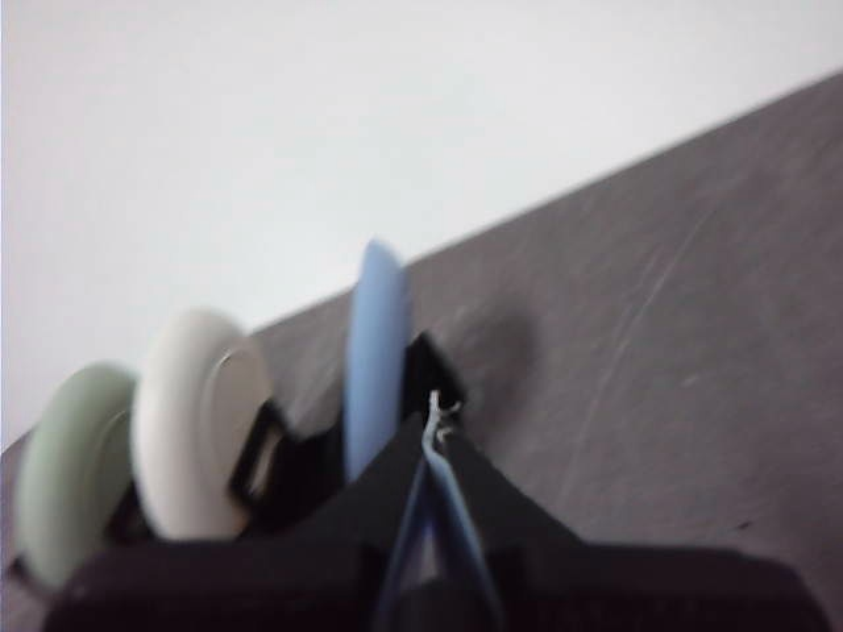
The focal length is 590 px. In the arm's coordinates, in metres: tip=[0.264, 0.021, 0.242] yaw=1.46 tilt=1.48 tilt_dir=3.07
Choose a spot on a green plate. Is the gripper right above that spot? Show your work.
Green plate: at (73, 466)
Spot straight below the gripper: below the picture
Offset right in the picture ≈ -0.342 m
Offset up in the picture ≈ 0.245 m
Picture right, in the arm's axes = (cos(yaw), sin(yaw)) = (cos(1.46), sin(1.46)) = (0.111, 0.994)
Picture up, in the arm's axes = (-sin(yaw), cos(yaw)) = (-0.994, 0.111)
Move = offset right × picture right + offset up × picture up = -0.342 × (0.111, 0.994) + 0.245 × (-0.994, 0.111) = (-0.281, -0.313) m
Target = tip + move = (0.264, 0.021) + (-0.281, -0.313) = (-0.017, -0.292) m
Length of the move = √((-0.281)² + (-0.313)²) = 0.421 m
Lined up (within 0.02 m)? 0.421 ≥ 0.02, so no
